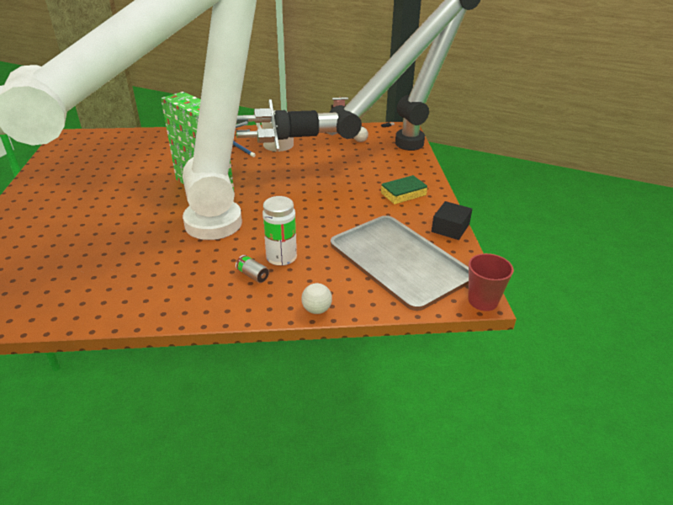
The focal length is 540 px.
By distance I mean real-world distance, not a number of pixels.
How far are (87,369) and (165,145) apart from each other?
99.7 cm

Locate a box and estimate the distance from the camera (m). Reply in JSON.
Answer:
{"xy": [451, 220], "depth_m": 1.155}

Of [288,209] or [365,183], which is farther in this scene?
[365,183]

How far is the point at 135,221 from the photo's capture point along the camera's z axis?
1214 mm

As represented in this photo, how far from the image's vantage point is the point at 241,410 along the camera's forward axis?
6.198 feet

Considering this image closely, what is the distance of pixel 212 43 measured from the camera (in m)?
0.973

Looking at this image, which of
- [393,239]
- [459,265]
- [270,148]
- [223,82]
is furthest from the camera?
[270,148]

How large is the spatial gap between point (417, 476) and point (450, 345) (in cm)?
59.4

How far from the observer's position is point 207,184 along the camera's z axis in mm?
1089

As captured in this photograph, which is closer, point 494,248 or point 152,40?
point 152,40

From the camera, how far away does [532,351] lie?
2128 millimetres

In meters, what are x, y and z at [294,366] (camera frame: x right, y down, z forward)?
(-0.160, 0.430, 2.052)

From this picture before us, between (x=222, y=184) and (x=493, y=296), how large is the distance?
568 mm

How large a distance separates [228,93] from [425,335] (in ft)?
4.751

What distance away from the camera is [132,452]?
1.753 meters

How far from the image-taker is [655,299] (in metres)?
2.386

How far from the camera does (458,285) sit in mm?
1030

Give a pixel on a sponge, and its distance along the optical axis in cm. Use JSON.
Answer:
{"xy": [404, 189], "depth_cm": 128.7}

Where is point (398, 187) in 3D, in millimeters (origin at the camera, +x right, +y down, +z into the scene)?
(147, -155, 1296)

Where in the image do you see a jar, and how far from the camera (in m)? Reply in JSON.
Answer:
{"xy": [279, 231], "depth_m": 1.034}

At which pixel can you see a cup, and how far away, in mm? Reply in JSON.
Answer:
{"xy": [485, 288], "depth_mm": 950}
